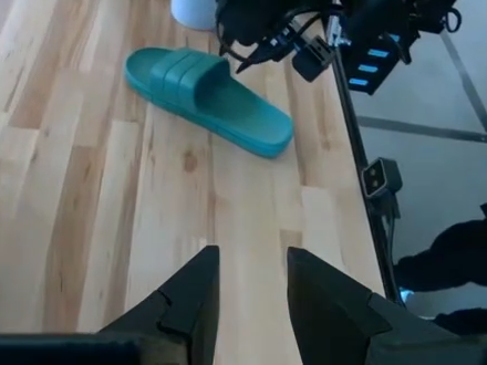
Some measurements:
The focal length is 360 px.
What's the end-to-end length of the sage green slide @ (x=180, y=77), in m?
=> 0.263 m
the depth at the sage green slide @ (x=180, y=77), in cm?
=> 48.4 cm
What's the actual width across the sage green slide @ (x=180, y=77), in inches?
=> 4.0 in
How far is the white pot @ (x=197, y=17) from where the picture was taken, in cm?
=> 60.6 cm
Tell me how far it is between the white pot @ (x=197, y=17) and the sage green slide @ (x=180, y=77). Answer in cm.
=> 19.2 cm
